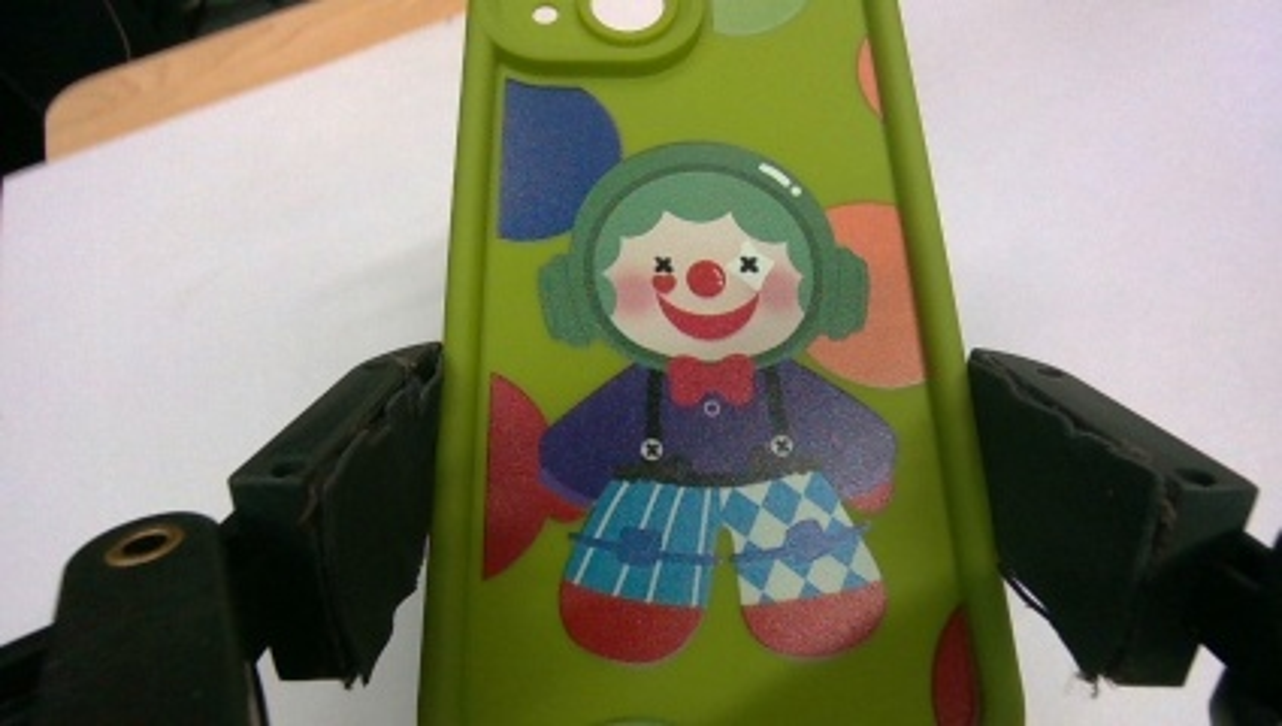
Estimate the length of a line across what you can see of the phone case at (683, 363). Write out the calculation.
Real size ≈ 6.8 cm
Opposite edges: (445, 363), (963, 363)
Size in the image = 963 − 445 = 518 px
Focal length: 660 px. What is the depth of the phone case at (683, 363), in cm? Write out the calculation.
Distance = focal length × real size / size in the image = 660 × 6.8 / 518 = 8.7 cm
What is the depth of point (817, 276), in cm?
8.9
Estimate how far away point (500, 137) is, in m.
0.096
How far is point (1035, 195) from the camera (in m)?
0.221
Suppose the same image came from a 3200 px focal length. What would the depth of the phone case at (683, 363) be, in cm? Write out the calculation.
Distance = focal length × real size / size in the image = 3200 × 6.8 / 518 = 42.0 cm
